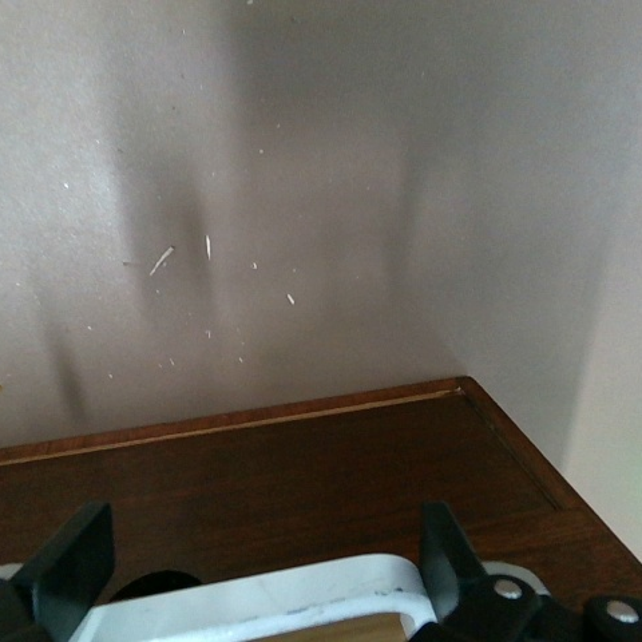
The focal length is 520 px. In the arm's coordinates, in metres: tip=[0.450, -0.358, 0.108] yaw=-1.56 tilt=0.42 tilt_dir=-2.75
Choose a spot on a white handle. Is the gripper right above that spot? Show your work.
White handle: pixel (269, 603)
Spot straight below the gripper: (265, 522)
Gap right in the image ≈ -0.003 m
Gap up in the image ≈ 0.005 m, ignoring height (the point only appears below the landing spot because of the viewpoint)
Image right, in the arm's axes = (cos(yaw), sin(yaw)) = (cos(-1.56), sin(-1.56)) = (0.011, -1.000)
Image up, in the arm's axes = (-sin(yaw), cos(yaw)) = (1.000, 0.011)
Move = gap right × image right + gap up × image up = -0.003 × (0.011, -1.000) + 0.005 × (1.000, 0.011) = (0.005, 0.003) m
Goal = tip + move = (0.450, -0.358) + (0.005, 0.003) = (0.455, -0.355) m
Distance to move = √(0.005² + 0.003²) = 0.006 m
Lined up (within 0.02 m)? 0.006 < 0.02, so yes
